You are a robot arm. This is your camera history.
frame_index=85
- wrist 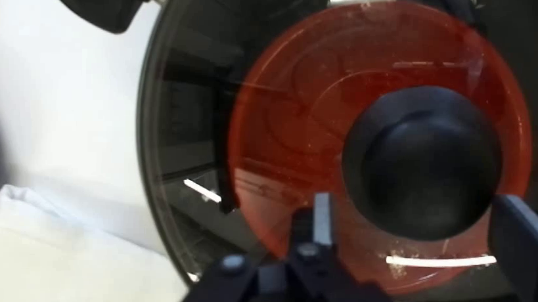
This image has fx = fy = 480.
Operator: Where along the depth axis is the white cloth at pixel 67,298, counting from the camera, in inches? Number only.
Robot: 13.5
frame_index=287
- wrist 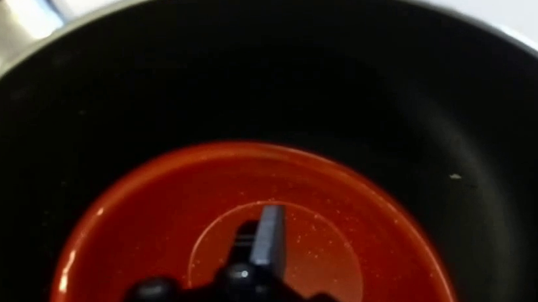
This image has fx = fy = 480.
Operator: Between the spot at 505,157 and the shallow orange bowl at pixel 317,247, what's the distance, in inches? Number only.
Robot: 3.5
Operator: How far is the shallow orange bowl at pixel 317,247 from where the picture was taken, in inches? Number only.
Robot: 8.4
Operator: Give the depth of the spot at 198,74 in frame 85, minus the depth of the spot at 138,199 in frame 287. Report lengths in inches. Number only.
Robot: 1.5
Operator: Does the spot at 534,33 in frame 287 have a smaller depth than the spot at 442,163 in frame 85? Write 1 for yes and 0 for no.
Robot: 0
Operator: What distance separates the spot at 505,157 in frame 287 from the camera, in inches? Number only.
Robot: 6.8
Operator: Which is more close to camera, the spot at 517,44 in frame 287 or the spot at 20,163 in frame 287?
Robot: spot at 517,44 in frame 287
